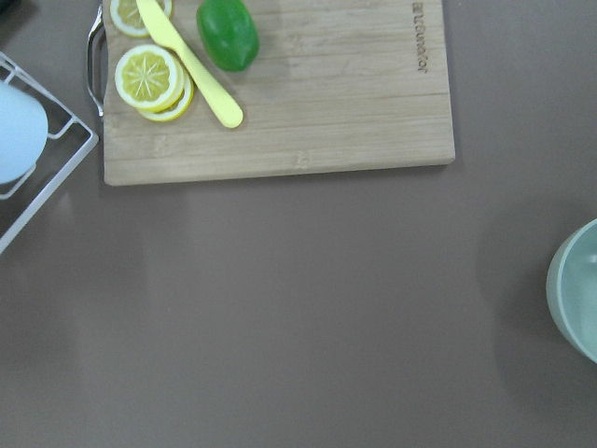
How far away does the spot at pixel (5, 411) sit from the point where this was shot, in meters?
0.400 metres
Could you work out the distance between the spot at pixel (153, 425) and the spot at pixel (529, 161), in meters?
0.435 metres
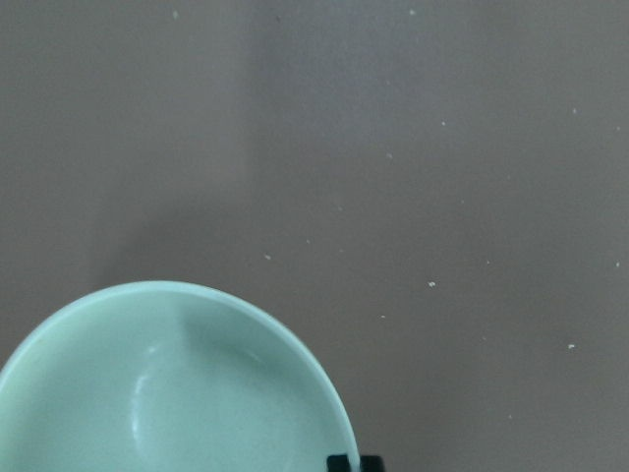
How far away does the spot at pixel (485, 171) sit from the point where this was shot, in meters?
0.244 metres
Could you work out the distance between the spot at pixel (403, 237) and the spot at pixel (291, 46), in meters?
0.123 metres
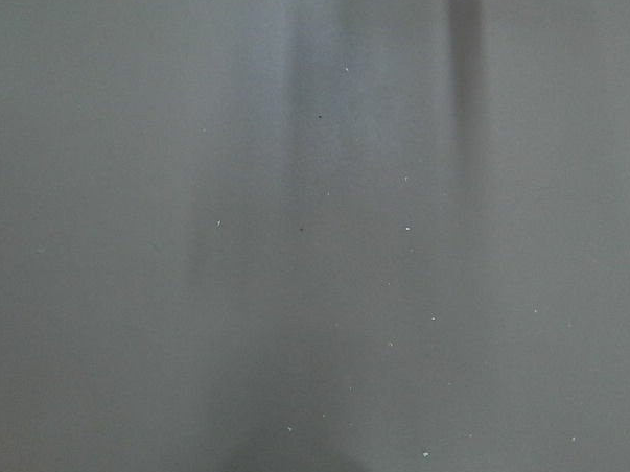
How far away does the spot at pixel (40, 451) sit from the point where this was shot, in meters?
0.311 metres
Could you work out the distance between the spot at pixel (96, 28) and the spot at pixel (18, 108), in meters?
0.085 metres
